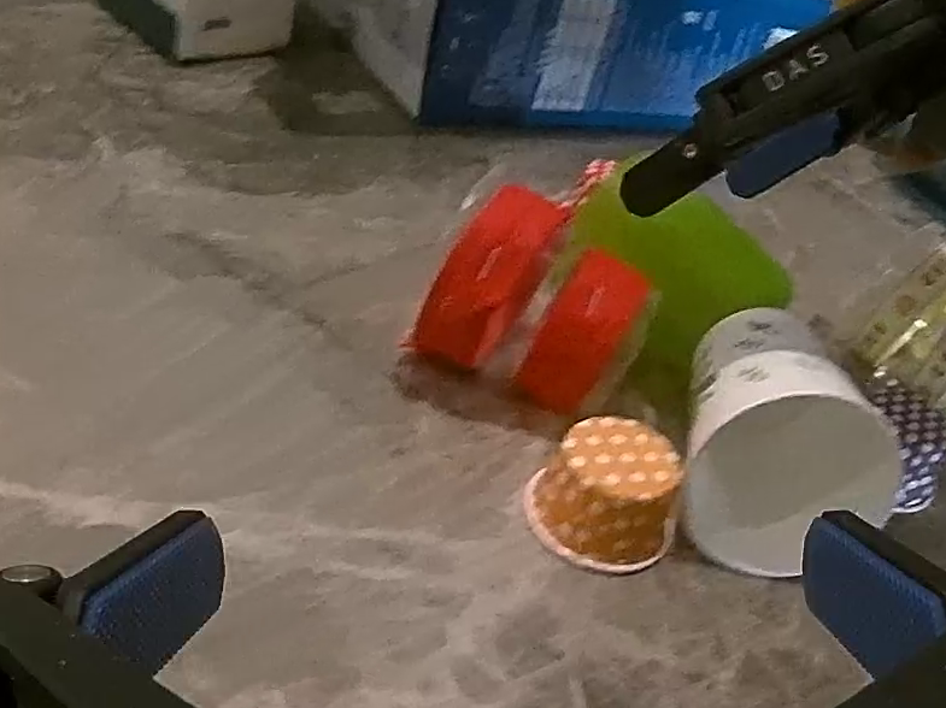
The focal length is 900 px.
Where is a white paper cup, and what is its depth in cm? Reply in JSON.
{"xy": [788, 440], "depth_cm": 25.5}
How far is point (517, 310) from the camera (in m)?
0.299
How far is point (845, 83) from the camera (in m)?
0.249
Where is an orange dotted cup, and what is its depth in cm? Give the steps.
Pixel: (601, 500)
Endpoints: (584, 566), (621, 418)
Size in the image = √((621 − 584)² + (566 − 418)²) = 153 px
Physical size ≈ 4.8 cm
Distance from the camera = focal length × physical size / size in the image = 900 × 4.8 / 153 = 28.2 cm
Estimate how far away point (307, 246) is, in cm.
37.6
